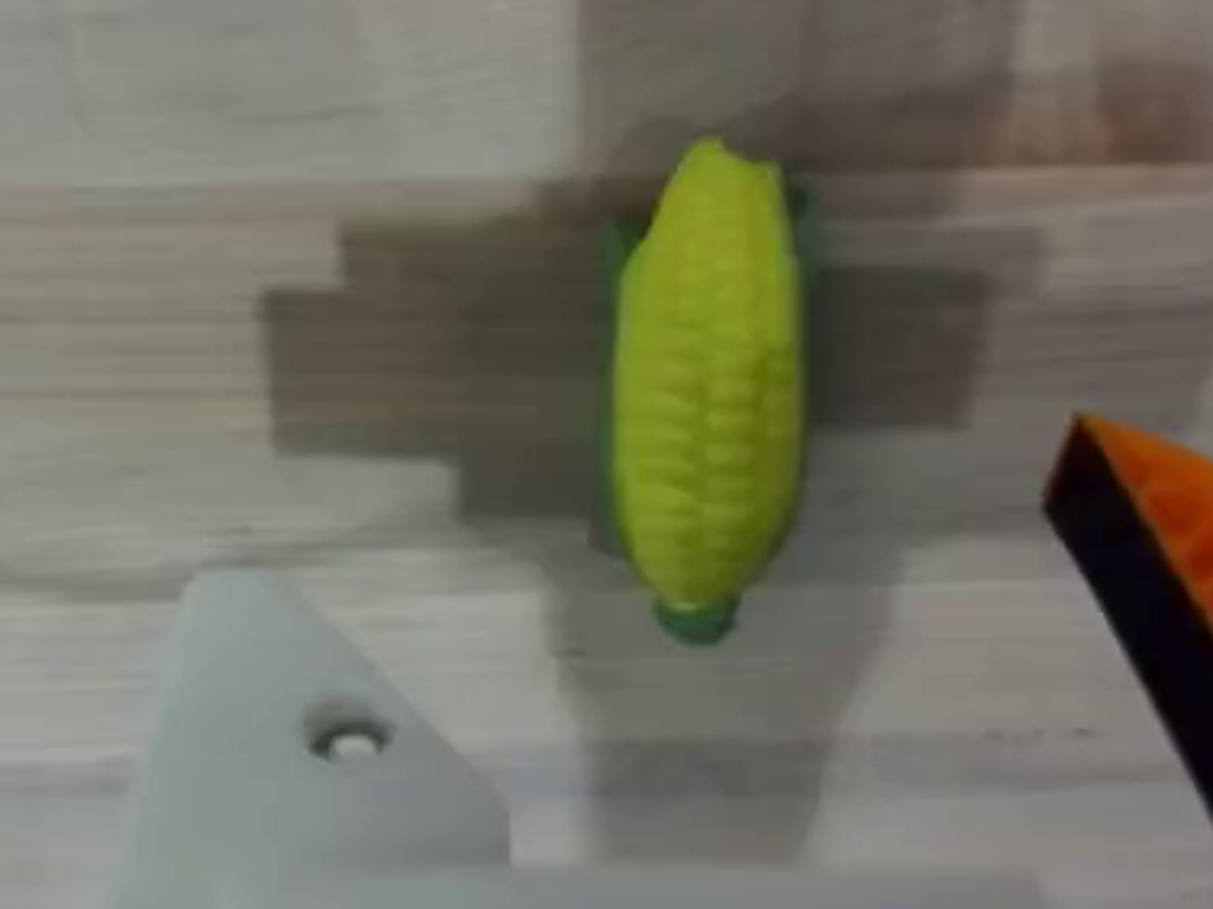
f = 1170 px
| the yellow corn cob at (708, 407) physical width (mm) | 33 |
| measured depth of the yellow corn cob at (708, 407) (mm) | 196 |
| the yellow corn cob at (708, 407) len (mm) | 92 |
